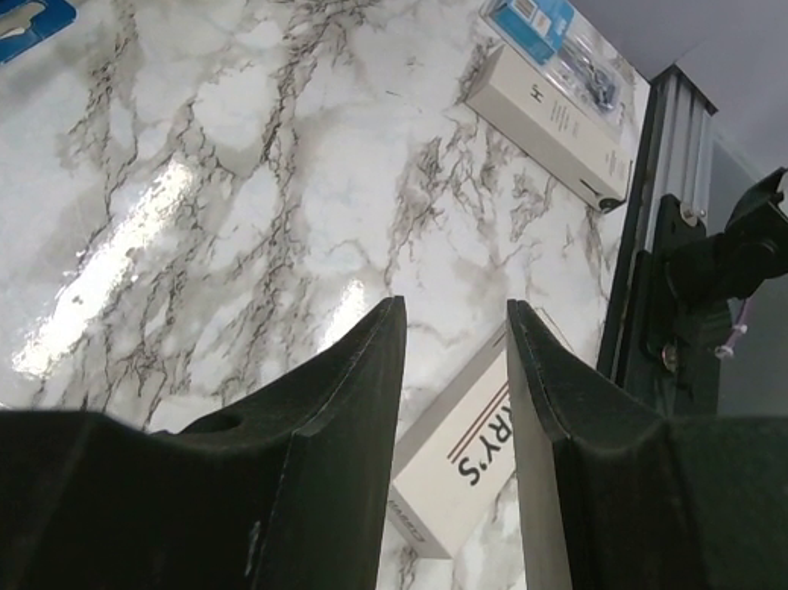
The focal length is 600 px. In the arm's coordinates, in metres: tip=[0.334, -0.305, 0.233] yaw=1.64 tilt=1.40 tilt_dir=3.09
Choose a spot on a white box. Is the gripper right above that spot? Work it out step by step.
White box: at (512, 94)
Where the gripper would land: (222, 432)
Error right in the picture ≈ 0.165 m
Error up in the picture ≈ 0.278 m
Picture right, in the arm's axes = (cos(yaw), sin(yaw)) = (cos(1.64), sin(1.64)) = (-0.069, 0.998)
Picture up, in the arm's axes = (-sin(yaw), cos(yaw)) = (-0.998, -0.069)
Move = error right × picture right + error up × picture up = 0.165 × (-0.069, 0.998) + 0.278 × (-0.998, -0.069) = (-0.289, 0.145) m
New position = tip + move = (0.334, -0.305) + (-0.289, 0.145) = (0.045, -0.160) m
Length of the move = √((-0.289)² + 0.145²) = 0.323 m
Lined up (within 0.02 m)? 0.323 ≥ 0.02, so no
